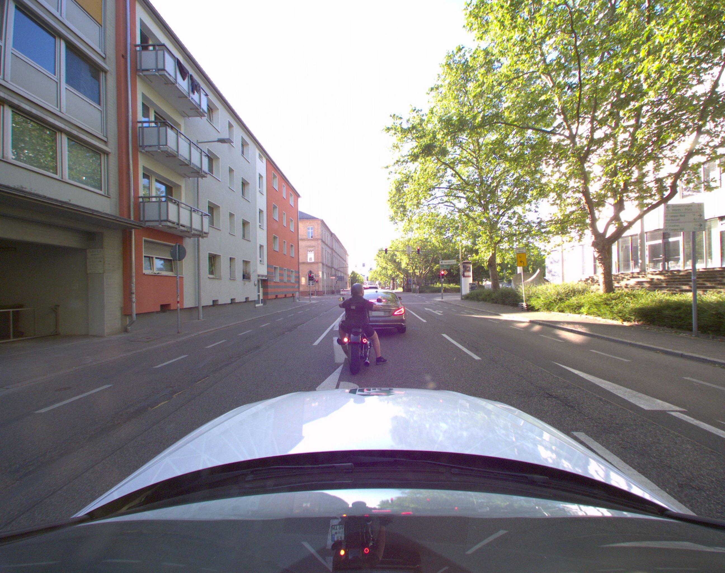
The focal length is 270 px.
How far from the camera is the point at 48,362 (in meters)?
6.12

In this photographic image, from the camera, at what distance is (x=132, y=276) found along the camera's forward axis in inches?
375

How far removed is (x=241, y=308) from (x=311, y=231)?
33163mm

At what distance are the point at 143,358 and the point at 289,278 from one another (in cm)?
2197

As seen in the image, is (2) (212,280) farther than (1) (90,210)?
Yes

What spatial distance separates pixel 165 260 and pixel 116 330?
3.76 meters

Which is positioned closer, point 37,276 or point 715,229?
point 37,276

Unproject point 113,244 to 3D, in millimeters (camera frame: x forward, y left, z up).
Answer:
(9181, 8594, 1334)

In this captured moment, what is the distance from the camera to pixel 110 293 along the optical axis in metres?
9.01

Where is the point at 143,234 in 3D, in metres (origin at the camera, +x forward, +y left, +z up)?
(10.18, 8.43, 1.89)

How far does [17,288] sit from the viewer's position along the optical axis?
29.9 feet

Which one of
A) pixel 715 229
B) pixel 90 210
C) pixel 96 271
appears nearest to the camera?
pixel 90 210

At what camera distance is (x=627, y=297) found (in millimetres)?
10063

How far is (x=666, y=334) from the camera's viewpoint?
747cm

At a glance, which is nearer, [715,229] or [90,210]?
[90,210]

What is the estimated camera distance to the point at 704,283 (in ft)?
42.8

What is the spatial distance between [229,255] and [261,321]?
220 inches

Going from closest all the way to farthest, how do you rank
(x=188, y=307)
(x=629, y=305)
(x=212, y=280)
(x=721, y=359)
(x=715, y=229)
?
(x=721, y=359), (x=629, y=305), (x=188, y=307), (x=212, y=280), (x=715, y=229)

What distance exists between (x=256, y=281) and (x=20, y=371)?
582 inches

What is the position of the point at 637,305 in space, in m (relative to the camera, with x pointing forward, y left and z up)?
(9.13, -9.08, -0.67)

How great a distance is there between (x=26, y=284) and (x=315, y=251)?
4010 cm

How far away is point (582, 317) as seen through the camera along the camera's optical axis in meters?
11.1

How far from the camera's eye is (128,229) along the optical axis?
30.8ft
